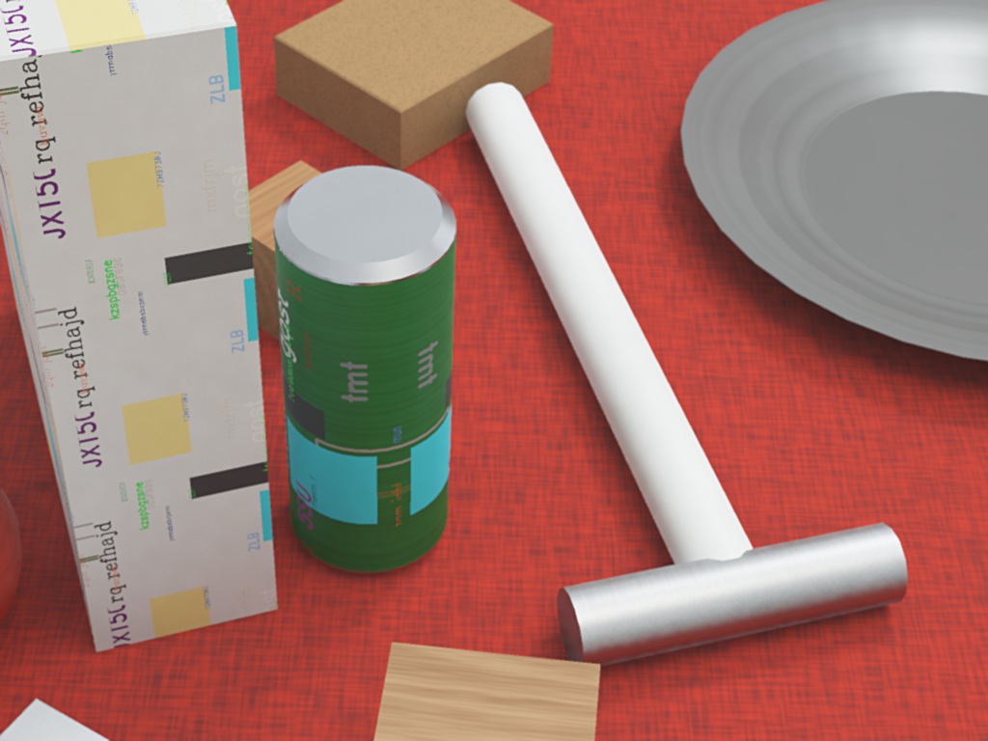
[INFO] viewer distance to the box near 408,68: 77 cm
[INFO] nearer item, pixel 731,438 vs the can near 367,364: the can near 367,364
[INFO] distance camera to the hammer near 662,452: 62 cm
[INFO] larger camera distance pixel 876,608 or pixel 830,215: pixel 830,215
[INFO] deeper of pixel 261,58 and pixel 615,713: pixel 261,58
[INFO] pixel 629,360 camera depth: 65 cm
[INFO] pixel 117,526 camera depth: 54 cm
